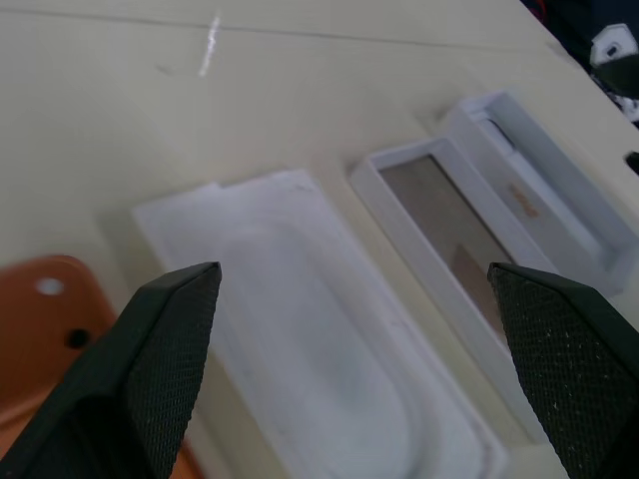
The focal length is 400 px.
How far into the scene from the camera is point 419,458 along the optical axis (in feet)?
0.581

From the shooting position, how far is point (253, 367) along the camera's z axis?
165 millimetres

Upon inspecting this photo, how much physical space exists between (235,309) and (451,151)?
0.200 m

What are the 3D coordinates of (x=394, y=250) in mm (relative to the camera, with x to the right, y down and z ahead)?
(45, 6, 236)

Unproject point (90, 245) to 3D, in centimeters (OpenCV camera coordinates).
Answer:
(-9.5, 0.2, 16.1)

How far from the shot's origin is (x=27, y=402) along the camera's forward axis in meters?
0.121

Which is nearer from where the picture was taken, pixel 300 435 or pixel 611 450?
pixel 611 450

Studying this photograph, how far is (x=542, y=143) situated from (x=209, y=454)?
14.31 inches

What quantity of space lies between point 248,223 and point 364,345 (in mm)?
84

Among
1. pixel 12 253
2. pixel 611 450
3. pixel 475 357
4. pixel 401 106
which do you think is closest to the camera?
pixel 611 450

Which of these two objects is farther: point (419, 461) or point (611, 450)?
point (419, 461)

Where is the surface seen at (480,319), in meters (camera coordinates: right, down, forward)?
(0.090, 0.044, 0.219)

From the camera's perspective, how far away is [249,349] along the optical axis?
16.8 centimetres

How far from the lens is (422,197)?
0.272m

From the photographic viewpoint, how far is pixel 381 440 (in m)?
0.174

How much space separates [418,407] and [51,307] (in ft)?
0.532

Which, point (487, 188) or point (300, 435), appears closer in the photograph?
point (300, 435)

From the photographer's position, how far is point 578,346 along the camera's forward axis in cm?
6.8

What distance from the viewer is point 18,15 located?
7.91 inches

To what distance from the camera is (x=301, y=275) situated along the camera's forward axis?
0.198 m

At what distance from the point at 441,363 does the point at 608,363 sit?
15.6 cm

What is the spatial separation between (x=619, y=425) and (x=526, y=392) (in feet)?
0.080

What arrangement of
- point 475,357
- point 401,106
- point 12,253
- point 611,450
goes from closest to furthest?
point 611,450 < point 12,253 < point 475,357 < point 401,106
